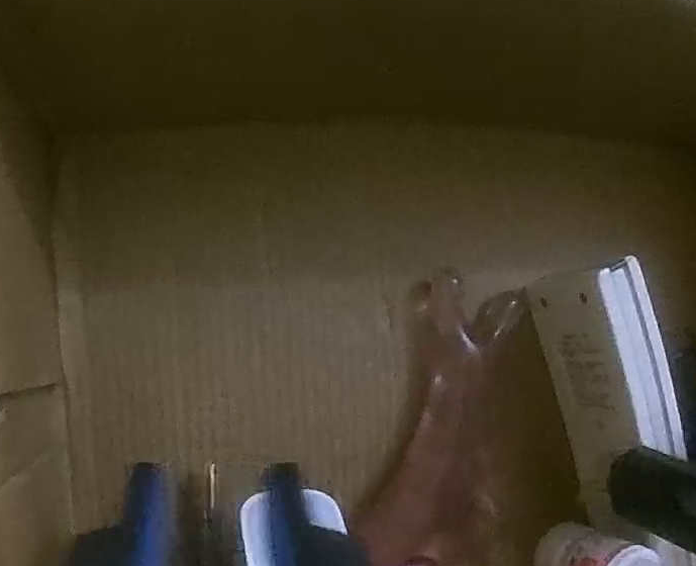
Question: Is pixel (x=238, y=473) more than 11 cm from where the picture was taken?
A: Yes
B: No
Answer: A

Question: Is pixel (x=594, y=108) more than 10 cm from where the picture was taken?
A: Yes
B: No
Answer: A

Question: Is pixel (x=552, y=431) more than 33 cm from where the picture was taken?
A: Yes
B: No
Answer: B

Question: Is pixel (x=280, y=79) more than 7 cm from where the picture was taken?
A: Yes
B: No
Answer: A

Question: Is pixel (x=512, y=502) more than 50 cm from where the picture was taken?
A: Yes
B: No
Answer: B

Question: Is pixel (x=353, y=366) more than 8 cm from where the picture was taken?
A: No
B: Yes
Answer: B

